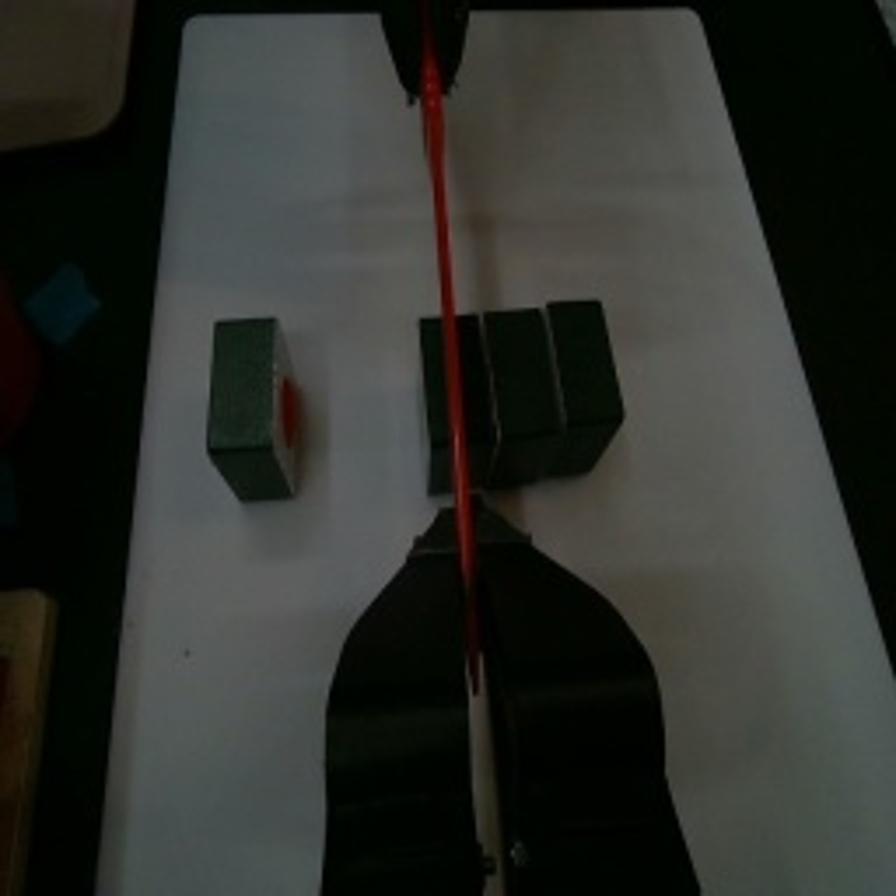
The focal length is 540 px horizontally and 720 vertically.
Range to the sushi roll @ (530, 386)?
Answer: About 0.164 m.
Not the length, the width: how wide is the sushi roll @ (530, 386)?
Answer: It measures about 0.018 m.
